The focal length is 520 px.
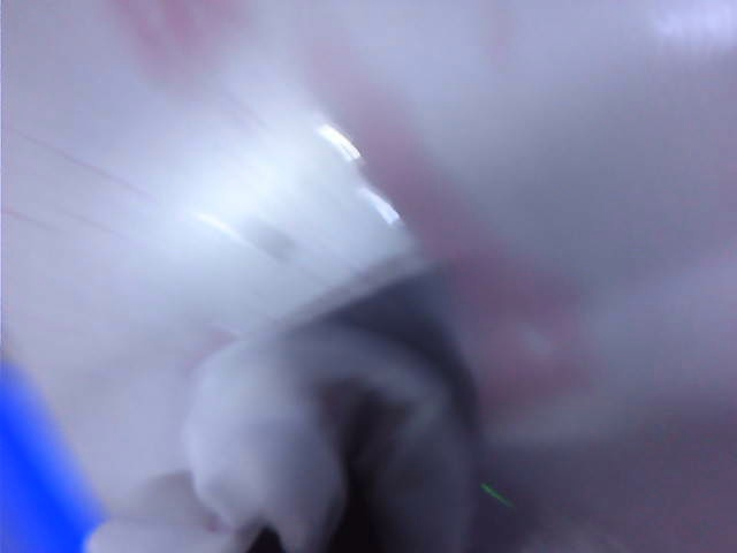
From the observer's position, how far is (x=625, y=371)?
0.305 feet

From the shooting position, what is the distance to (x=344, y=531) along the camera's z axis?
0.264 ft

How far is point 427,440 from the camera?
105 millimetres

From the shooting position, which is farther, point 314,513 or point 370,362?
point 370,362

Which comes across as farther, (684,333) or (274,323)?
(274,323)

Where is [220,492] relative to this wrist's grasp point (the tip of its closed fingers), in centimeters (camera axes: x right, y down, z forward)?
(-2.0, 0.4, 0.4)

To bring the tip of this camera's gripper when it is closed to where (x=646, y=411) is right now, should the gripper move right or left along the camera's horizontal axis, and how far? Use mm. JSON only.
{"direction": "right", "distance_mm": 57}

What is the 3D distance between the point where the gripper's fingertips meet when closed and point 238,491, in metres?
0.02

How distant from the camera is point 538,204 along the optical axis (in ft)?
0.29

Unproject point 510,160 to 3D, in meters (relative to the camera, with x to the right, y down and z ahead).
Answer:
(0.023, -0.019, 0.089)

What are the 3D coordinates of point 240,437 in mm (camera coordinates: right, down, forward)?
(-26, 32, 103)

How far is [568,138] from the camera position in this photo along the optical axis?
8.3 centimetres

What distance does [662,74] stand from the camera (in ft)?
0.24

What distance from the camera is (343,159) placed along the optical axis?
4.02 inches

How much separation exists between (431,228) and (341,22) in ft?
0.13

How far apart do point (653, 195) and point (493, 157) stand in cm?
2.5

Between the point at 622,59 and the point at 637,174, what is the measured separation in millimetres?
17

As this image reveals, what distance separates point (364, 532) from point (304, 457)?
1.9 cm

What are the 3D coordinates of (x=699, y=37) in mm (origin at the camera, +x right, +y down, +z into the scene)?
(44, -32, 72)

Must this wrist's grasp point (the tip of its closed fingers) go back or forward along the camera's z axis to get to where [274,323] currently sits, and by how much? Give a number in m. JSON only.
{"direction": "forward", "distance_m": 0.027}

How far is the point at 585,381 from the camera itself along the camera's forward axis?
97mm

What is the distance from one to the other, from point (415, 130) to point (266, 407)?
2.41 inches

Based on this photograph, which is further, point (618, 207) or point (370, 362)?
point (370, 362)

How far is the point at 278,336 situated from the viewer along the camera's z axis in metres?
0.12
